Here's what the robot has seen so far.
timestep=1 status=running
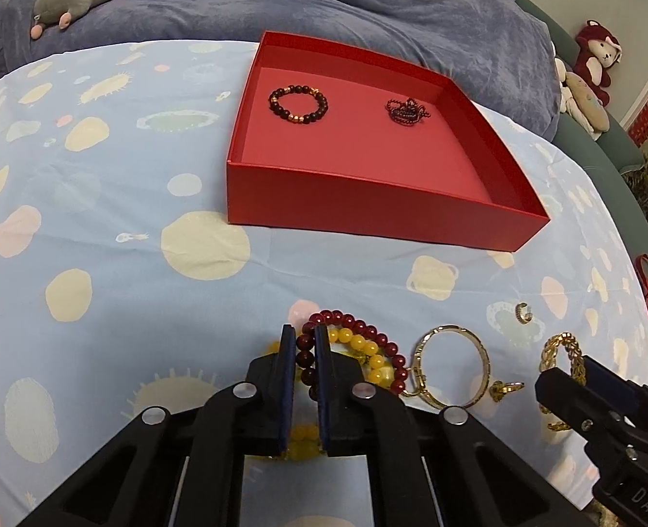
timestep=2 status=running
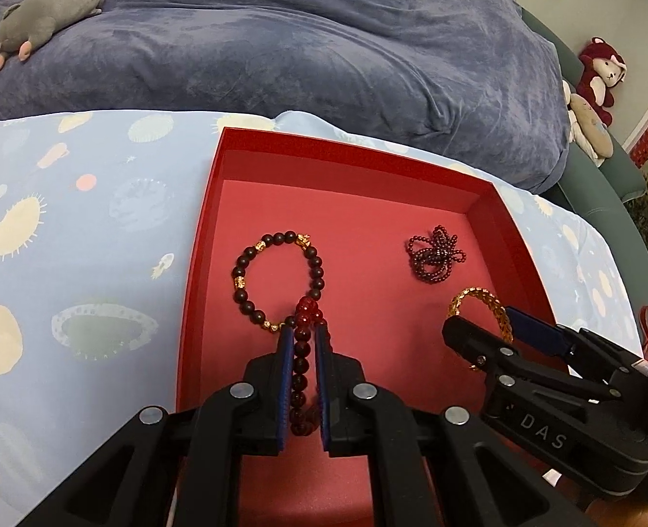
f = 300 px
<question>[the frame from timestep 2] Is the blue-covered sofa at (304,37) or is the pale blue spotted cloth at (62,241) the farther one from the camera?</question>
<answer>The blue-covered sofa.</answer>
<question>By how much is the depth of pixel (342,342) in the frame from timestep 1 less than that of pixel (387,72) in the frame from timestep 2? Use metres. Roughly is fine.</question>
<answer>0.46 metres.</answer>
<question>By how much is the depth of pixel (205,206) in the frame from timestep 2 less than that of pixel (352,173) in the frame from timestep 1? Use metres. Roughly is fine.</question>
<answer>0.08 metres.</answer>
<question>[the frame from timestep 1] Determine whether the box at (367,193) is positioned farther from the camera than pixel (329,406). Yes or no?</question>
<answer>Yes.</answer>
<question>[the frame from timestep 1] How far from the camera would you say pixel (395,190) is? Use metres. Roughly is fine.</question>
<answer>Around 0.15 metres.</answer>
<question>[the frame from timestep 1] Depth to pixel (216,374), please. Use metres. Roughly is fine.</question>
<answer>Around 0.13 metres.</answer>
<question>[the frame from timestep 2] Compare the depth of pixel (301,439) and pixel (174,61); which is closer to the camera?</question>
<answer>Pixel (301,439).</answer>
